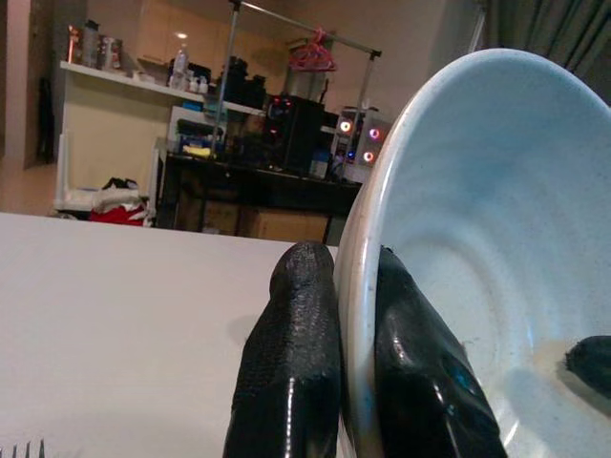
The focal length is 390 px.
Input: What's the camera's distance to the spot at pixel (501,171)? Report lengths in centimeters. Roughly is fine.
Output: About 14 cm
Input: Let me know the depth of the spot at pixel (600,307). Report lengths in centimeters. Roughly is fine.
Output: About 15 cm
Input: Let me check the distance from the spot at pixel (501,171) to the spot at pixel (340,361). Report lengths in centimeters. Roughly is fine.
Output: About 11 cm
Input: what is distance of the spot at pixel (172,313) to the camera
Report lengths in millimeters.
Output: About 445 mm
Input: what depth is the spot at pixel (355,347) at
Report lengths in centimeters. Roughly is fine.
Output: About 6 cm
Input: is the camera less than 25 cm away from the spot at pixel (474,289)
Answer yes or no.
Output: Yes
